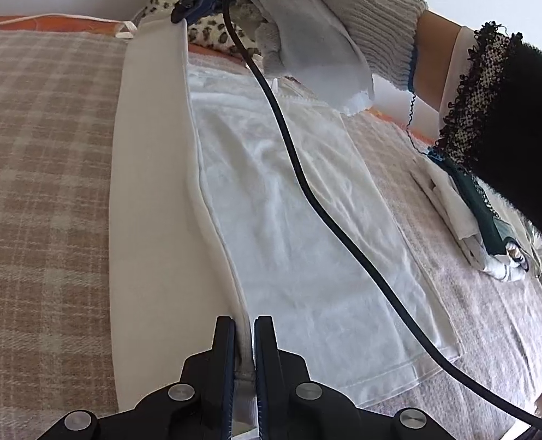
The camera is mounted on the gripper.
Input: Which sits closer to the camera, pixel (490, 45) or pixel (435, 302), in this frame?
Output: It looks like pixel (490, 45) is nearer.
Input: How far off is pixel (474, 28) from whoever took this picture?
Output: Close to 65.7 cm.
Input: which is nearer, pixel (343, 337) or pixel (7, 244)
Output: Pixel (7, 244) is closest.
Input: Which lies at a shorter distance from the camera: pixel (168, 427) or pixel (216, 176)?
Output: Pixel (168, 427) is closer to the camera.
Input: How far is pixel (7, 244) from pixel (490, 45)?
Output: Just about 29.9 cm.
Input: Straight-line distance, pixel (216, 176) to pixel (168, 427)?
Output: I'd say 22.2 cm.
